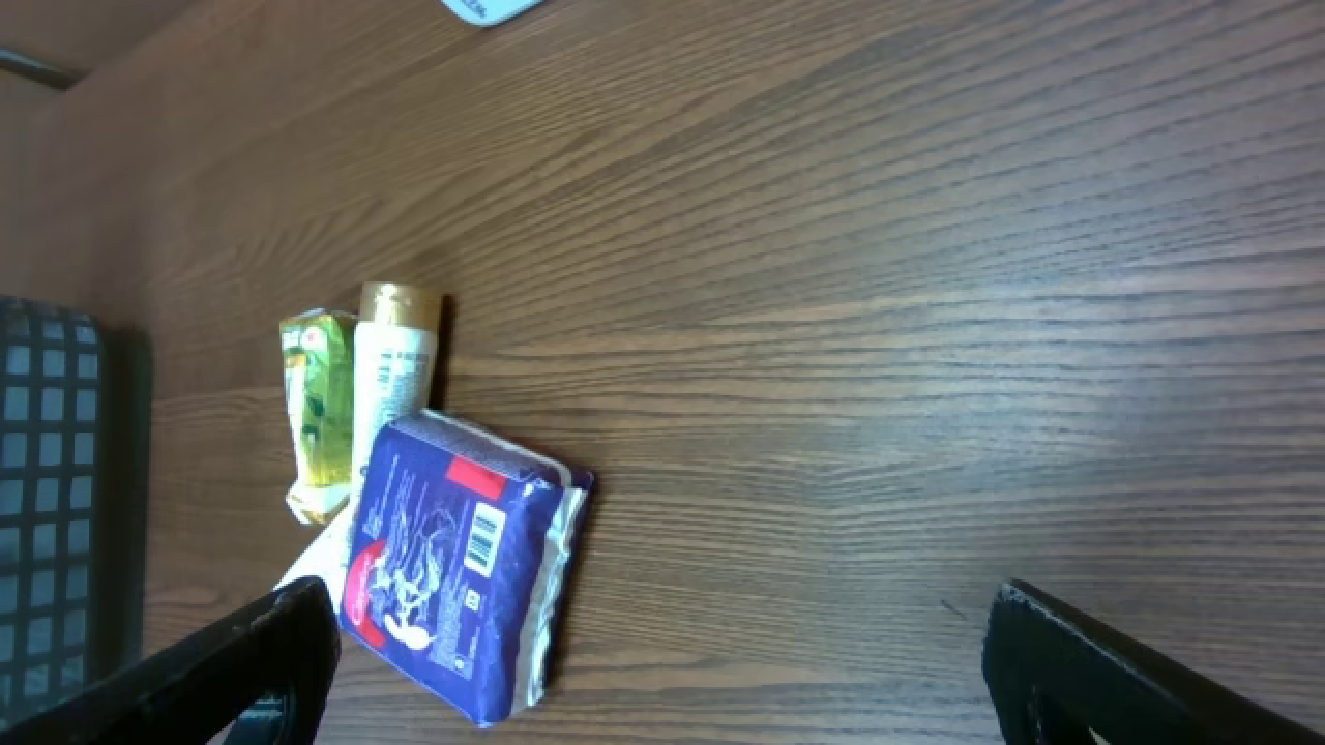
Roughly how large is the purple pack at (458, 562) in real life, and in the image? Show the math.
True size ~ 13.1 cm
Endpoints: (429, 688), (489, 434)
Size in pixels = sqrt((489 - 429)**2 + (688 - 434)**2) = 261 px
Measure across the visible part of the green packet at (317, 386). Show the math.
True size ~ 13.5 cm
Endpoints: (317, 309), (317, 522)
Size in pixels = 522 - 309 = 213 px
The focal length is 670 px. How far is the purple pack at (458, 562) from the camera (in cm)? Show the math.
Distance = focal length * true size / size in pixels = 670 * 13.1 / 261 = 33.6 cm
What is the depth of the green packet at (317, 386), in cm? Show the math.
Distance = focal length * true size / size in pixels = 670 * 13.5 / 213 = 42.5 cm
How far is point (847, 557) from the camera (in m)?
0.29
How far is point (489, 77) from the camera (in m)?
0.43
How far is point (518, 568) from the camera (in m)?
0.32
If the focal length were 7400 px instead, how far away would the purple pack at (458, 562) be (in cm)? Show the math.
Distance = focal length * true size / size in pixels = 7400 * 13.1 / 261 = 371.4 cm
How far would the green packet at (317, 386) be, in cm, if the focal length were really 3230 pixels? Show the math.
Distance = focal length * true size / size in pixels = 3230 * 13.5 / 213 = 204.7 cm
